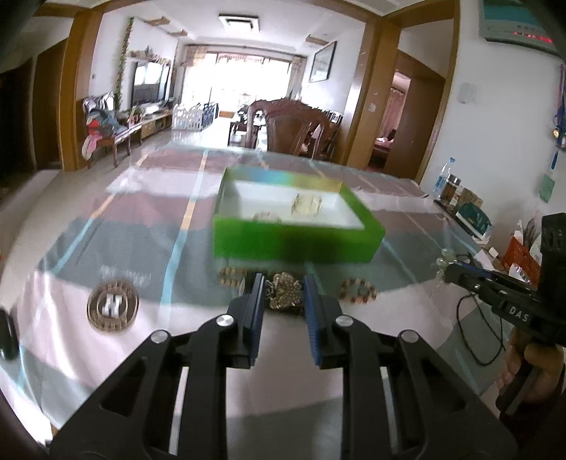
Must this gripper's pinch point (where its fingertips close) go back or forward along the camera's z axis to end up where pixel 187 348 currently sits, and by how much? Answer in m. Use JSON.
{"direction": "back", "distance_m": 0.069}

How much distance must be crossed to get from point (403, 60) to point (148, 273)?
3.515 meters

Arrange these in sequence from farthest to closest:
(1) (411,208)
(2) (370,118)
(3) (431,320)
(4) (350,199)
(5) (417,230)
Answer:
(2) (370,118)
(1) (411,208)
(5) (417,230)
(4) (350,199)
(3) (431,320)

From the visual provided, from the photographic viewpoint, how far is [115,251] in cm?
26.4

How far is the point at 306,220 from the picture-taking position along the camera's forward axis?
1.476ft

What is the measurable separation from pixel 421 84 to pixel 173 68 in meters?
5.526

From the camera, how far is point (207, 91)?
4764 millimetres

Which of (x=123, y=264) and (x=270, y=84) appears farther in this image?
(x=270, y=84)

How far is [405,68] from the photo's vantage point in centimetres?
227.6

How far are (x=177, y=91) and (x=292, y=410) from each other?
639.1 cm

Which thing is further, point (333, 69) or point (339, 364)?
point (333, 69)

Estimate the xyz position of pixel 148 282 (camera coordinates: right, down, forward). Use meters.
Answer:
(-0.178, 0.077, 0.241)

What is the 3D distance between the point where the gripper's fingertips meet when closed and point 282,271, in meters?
0.191

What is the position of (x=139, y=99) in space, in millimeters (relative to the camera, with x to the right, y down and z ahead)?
(-2835, -2466, 3053)

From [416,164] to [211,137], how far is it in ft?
12.180

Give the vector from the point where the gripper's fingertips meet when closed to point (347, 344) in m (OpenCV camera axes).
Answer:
(0.022, 0.006, -0.066)

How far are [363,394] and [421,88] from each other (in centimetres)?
383.6

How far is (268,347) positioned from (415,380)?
204mm

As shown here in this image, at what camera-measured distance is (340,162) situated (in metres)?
2.447

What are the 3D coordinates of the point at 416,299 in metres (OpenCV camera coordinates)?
(0.232, 0.131, 0.313)

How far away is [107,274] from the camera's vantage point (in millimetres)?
226

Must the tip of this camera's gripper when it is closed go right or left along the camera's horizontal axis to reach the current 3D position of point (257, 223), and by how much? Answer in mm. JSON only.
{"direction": "left", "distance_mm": 34}

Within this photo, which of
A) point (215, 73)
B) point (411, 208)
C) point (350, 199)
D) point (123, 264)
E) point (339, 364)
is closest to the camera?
point (339, 364)

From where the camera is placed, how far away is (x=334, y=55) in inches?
114.32

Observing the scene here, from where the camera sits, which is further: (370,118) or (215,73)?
(215,73)

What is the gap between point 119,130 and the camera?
6.953 feet

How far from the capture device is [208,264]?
29.7 cm
